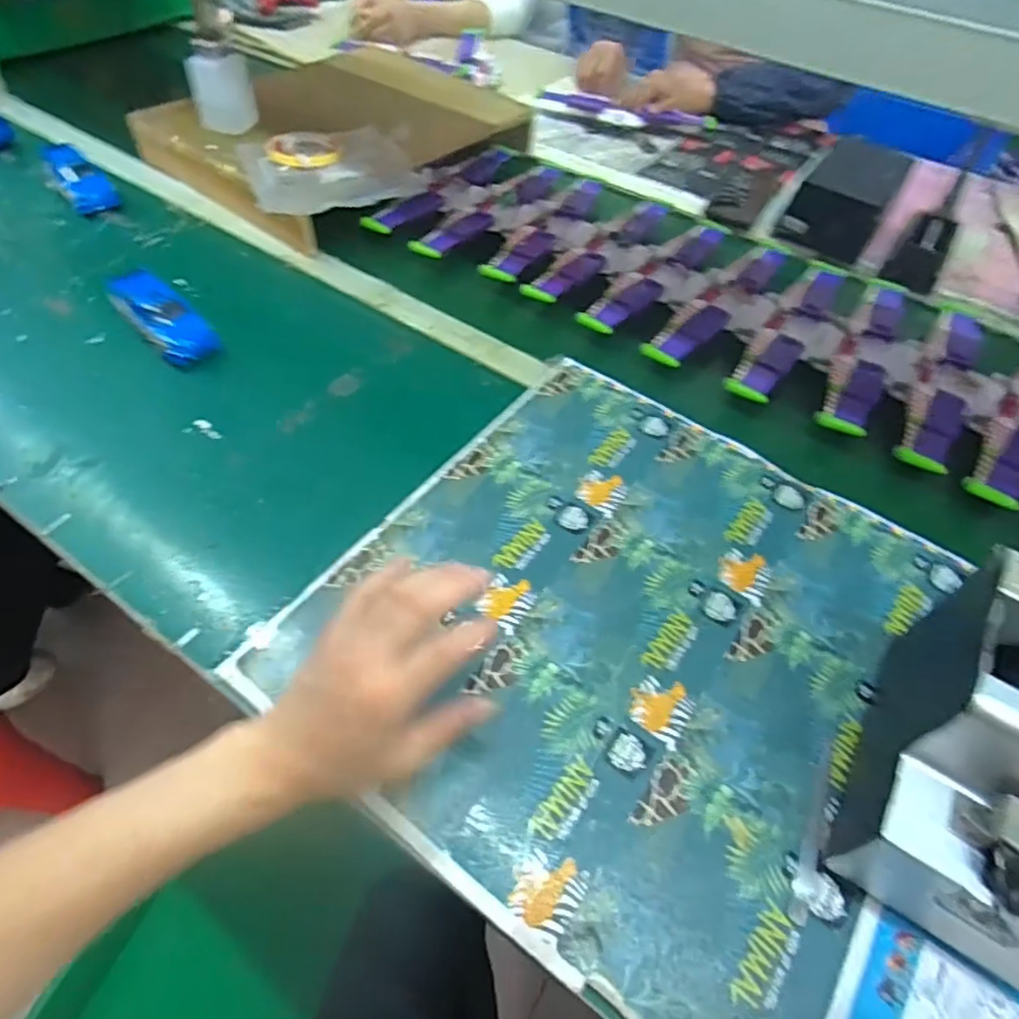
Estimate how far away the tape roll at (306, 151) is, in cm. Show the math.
Endpoints: (264, 151), (339, 151)
Physical size ≈ 9.4 cm
Size in the image = 339 − 264 = 75 px
Focal length ≈ 650 px
Distance = focal length × physical size ÷ size in the image = 650 × 9.4 ÷ 75 = 81.5 cm
